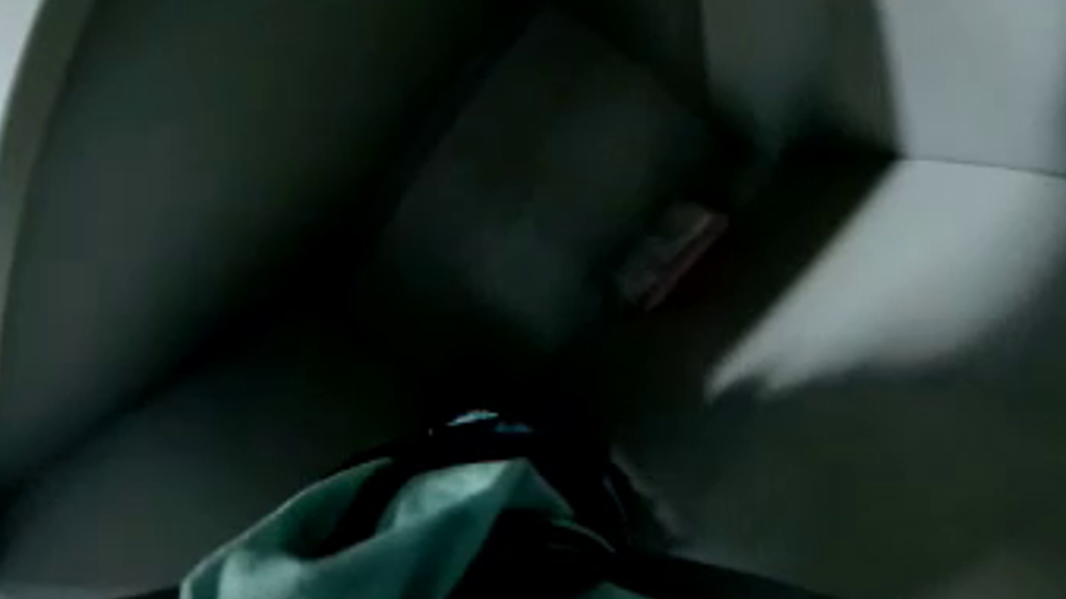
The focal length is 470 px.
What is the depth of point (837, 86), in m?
0.16
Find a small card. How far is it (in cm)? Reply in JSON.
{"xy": [663, 253], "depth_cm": 28.3}
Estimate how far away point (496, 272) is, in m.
0.39
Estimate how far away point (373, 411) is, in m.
0.34
